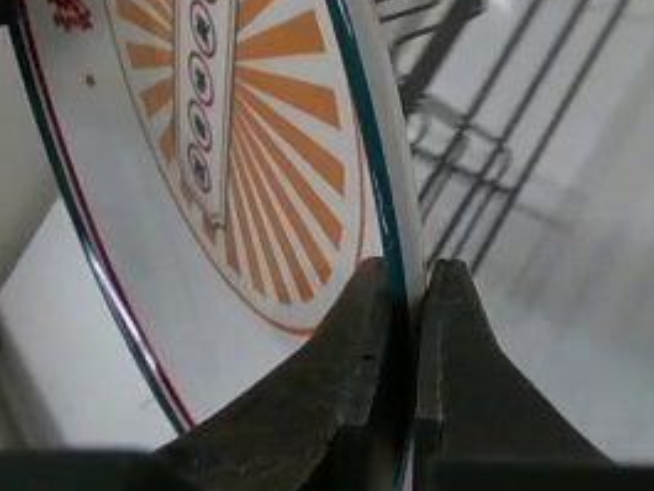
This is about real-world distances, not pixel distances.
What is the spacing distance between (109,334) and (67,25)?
1.342ft

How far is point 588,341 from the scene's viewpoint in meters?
0.356

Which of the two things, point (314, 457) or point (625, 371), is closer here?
point (314, 457)

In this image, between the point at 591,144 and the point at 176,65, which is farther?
the point at 591,144

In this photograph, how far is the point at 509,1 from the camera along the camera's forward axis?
18.27 inches

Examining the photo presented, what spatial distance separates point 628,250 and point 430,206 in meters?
0.115

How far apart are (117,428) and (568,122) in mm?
317

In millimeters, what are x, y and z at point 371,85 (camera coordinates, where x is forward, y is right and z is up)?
(122, 6, 20)

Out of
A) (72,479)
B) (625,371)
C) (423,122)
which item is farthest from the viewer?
(423,122)

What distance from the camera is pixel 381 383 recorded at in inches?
3.74

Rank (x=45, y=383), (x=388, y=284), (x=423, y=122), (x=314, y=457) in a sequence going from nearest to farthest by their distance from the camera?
(x=314, y=457)
(x=388, y=284)
(x=423, y=122)
(x=45, y=383)

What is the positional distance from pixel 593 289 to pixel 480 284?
58mm

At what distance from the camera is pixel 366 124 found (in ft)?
0.407

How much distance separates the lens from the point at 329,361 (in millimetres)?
101

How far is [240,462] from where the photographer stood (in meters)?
0.076

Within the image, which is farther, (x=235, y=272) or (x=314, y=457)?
(x=235, y=272)

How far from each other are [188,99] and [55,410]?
0.468m

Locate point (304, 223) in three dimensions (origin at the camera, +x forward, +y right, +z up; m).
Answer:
(0.183, -0.004, 0.004)

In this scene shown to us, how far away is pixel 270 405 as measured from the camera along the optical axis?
9.0 cm

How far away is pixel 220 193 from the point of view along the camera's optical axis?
0.211m

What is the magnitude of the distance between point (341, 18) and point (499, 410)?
57 mm

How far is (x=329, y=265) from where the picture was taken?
7.08 inches

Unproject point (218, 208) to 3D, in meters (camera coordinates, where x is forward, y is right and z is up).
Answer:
(0.214, -0.023, 0.008)
